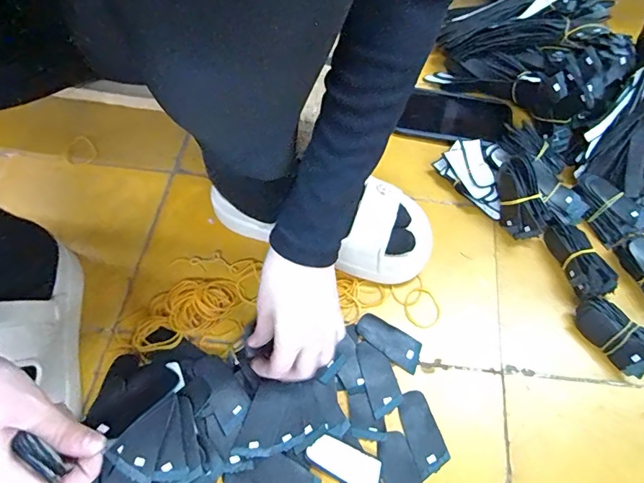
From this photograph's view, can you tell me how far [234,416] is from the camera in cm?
41.9

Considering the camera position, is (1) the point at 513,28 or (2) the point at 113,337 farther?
(1) the point at 513,28

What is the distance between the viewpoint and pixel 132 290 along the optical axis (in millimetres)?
495

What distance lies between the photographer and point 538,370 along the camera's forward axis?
438 mm

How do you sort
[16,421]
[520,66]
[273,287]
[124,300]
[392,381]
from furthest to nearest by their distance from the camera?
[520,66], [124,300], [392,381], [273,287], [16,421]

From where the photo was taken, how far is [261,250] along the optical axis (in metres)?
0.51

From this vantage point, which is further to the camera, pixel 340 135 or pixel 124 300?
pixel 124 300

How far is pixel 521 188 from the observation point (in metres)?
0.48

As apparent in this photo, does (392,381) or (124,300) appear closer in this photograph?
(392,381)

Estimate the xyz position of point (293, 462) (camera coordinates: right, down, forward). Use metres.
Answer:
(-0.025, 0.199, 0.405)

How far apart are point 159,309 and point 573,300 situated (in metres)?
0.44

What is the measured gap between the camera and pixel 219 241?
1.706ft

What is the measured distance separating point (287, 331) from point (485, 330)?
0.731 ft

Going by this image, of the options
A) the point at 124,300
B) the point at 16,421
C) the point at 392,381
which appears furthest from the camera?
the point at 124,300

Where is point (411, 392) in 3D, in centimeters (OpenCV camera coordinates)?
(8.9, 14.9, 43.4)

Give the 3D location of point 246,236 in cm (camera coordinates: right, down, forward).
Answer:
(-8.5, -0.5, 51.7)

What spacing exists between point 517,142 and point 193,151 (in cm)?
40.2

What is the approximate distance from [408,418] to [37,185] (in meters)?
0.50

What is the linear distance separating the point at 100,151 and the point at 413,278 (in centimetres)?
41.7

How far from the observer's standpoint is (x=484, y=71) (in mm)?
580

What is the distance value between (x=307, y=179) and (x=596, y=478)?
37.1 cm

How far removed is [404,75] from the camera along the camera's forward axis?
12.06 inches

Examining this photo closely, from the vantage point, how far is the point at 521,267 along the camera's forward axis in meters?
0.49
